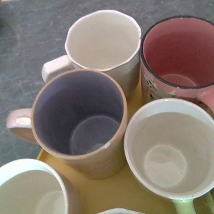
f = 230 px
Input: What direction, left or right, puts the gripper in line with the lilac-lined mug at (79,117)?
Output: Left
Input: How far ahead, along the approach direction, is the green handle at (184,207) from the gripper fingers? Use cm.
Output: About 4.3 cm
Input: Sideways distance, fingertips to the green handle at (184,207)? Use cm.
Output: 5.9 cm to the right
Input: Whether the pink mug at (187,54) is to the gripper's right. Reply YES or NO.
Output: YES
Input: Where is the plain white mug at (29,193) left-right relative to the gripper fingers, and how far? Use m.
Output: 0.081 m to the left
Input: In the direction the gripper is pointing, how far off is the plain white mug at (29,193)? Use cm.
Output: About 9.0 cm
